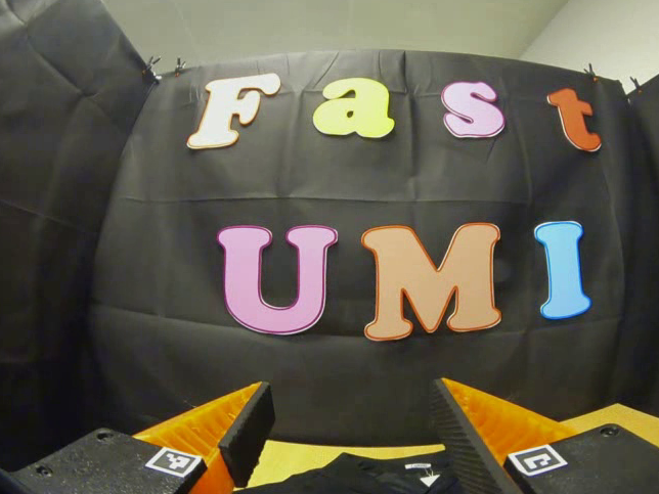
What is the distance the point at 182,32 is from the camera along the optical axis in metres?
1.77

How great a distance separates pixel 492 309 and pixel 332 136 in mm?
649

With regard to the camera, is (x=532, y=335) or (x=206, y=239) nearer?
(x=532, y=335)

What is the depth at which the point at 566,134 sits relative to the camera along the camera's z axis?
0.70m

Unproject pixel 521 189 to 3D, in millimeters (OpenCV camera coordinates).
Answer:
(481, -159, 702)

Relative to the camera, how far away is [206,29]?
5.795 feet

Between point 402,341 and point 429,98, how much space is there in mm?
753

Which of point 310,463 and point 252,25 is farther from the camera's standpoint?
point 252,25

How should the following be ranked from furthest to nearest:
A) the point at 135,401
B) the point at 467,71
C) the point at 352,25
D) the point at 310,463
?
the point at 352,25
the point at 467,71
the point at 135,401
the point at 310,463

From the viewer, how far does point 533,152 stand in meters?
0.71

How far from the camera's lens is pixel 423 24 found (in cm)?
165.6

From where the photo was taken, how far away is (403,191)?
76.1 cm

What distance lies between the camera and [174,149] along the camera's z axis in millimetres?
907

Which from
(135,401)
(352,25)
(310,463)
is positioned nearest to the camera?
(310,463)

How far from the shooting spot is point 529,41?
61.74 inches

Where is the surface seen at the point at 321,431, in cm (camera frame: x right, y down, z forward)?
(-2.8, 51.1, 67.6)

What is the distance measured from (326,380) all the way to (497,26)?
8.289ft

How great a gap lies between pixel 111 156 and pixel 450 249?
1.05 m

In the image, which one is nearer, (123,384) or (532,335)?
(532,335)

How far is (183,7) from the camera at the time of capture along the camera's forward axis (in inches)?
60.21

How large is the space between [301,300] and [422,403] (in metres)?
0.40

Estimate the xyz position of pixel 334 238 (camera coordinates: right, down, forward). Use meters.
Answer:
(0.010, -0.021, 0.751)

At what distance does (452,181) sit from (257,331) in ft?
2.07
